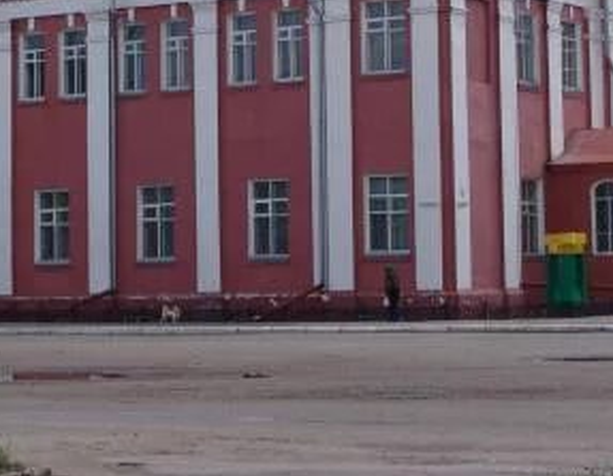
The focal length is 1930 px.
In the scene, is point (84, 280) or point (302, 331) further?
point (84, 280)

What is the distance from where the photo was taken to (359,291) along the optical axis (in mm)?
46979

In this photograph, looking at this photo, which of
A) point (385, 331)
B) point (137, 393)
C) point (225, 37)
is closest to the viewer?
point (137, 393)

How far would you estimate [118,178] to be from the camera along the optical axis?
2003 inches

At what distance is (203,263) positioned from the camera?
4927 centimetres

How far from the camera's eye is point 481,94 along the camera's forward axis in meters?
47.4

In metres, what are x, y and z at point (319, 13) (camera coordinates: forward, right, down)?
(47.64, 0.32, -5.55)

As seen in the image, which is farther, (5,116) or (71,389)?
(5,116)

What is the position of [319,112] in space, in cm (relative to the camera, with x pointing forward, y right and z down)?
(4787, 32, -313)

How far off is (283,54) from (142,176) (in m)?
5.24

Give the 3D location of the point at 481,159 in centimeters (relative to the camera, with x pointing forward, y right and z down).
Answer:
(4749, 429, -194)

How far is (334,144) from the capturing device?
47558mm

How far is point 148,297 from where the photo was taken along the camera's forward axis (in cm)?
4988

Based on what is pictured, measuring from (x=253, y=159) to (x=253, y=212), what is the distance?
4.46 ft

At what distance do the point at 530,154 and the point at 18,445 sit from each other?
33324 mm

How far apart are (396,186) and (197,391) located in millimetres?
22923

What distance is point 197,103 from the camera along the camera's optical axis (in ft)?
162

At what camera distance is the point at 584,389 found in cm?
2356

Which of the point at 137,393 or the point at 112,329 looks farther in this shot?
the point at 112,329

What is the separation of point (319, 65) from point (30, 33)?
918cm

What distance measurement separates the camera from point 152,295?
164 feet

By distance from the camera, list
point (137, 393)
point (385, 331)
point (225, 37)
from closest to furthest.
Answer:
point (137, 393)
point (385, 331)
point (225, 37)

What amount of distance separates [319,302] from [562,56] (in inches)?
396
